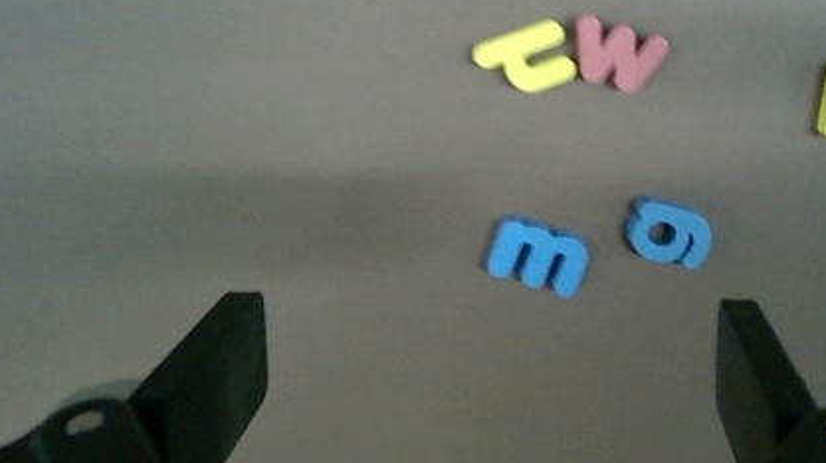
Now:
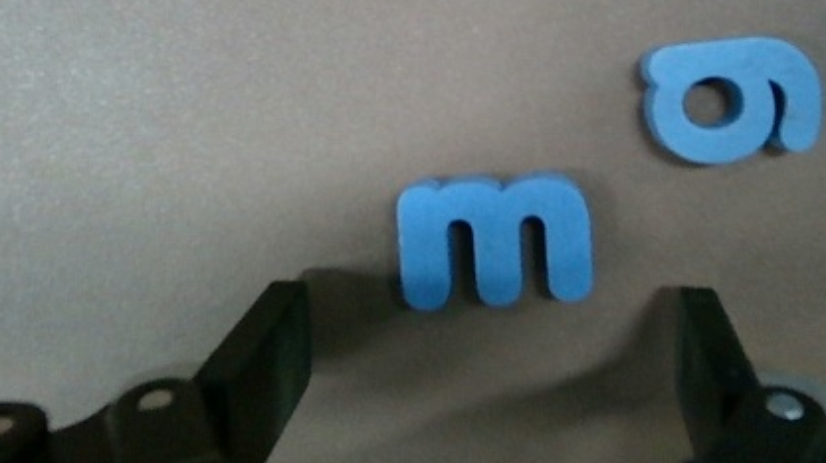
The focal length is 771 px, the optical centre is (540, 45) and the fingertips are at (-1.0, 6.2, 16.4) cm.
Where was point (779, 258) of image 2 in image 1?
[659, 311]
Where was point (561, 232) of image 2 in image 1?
[570, 265]
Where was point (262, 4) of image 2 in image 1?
[479, 110]
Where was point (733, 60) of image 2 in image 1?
[679, 219]
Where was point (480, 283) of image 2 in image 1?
[524, 274]
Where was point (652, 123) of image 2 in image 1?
[631, 231]
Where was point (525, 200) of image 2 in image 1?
[561, 245]
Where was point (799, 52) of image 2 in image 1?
[708, 225]
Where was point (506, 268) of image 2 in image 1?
[540, 272]
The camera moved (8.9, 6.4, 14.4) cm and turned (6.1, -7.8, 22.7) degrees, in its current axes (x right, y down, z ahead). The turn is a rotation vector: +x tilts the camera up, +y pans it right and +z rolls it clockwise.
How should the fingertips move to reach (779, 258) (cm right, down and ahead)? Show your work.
Same point in image 1: (659, 311)
Lens distortion: small
Without the rotation = (659, 311) rotated by (-6.1, 7.8, -22.7) degrees = (894, 323)
Shift in x = 894 − 779 = 115 px
Pixels from centre = 894 − 540 = 354 px
Depth = (focal length × move right − pixels from centre × move ahead) ÷ shift = (771 × 8.9 − 354 × 14.4) ÷ 115 = (6861.9 − 5097.6) ÷ 115 = 1764.3 ÷ 115 = 15.3 cm
Right of the camera = (x − centre x) × depth ÷ focal length = (779 − 540) × 15.3 ÷ 771 = 4.7 cm
Down from the camera = (y − centre y) × depth ÷ focal length = (258 − 45) × 15.3 ÷ 771 = 4.2 cm
From the fingertips = (right, down, depth) − fingertips = (4.7, 4.2, 15.3) − (-1.0, 6.2, 16.4) = (5.7, -2.0, -1.1) cm
Would closing now pinch that exact spot? no
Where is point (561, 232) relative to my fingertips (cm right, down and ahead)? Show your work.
Same point in image 1: (570, 265)
Lens distortion: small
Without the rotation = (570, 265) rotated by (-6.1, 7.8, -22.7) degrees = (782, 309)
Shift in x = 782 − 561 = 221 px
Pixels from centre = 782 − 540 = 242 px
Depth = (focal length × move right − pixels from centre × move ahead) ÷ shift = (771 × 8.9 − 242 × 14.4) ÷ 221 = (6861.9 − 3484.8) ÷ 221 = 3377.1 ÷ 221 = 15.3 cm
Right of the camera = (x − centre x) × depth ÷ focal length = (561 − 540) × 15.3 ÷ 771 = 0.4 cm
Down from the camera = (y − centre y) × depth ÷ focal length = (232 − 45) × 15.3 ÷ 771 = 3.7 cm
From the fingertips = (right, down, depth) − fingertips = (0.4, 3.7, 15.3) − (-1.0, 6.2, 16.4) = (1.4, -2.5, -1.1) cm
Would closing now pinch that exact spot? no
